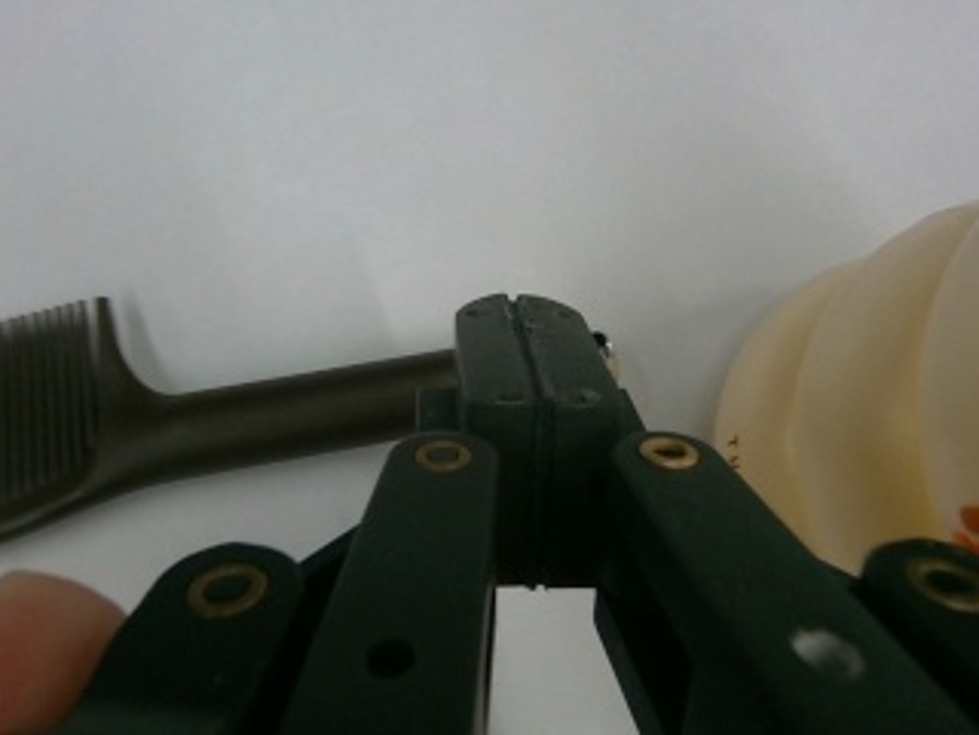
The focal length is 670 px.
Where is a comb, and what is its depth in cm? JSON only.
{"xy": [4, 421], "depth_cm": 14.5}
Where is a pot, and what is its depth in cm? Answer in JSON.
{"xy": [937, 414], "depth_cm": 9.5}
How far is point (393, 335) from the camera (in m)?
0.17
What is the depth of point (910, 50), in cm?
20.4
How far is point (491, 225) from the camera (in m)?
0.17
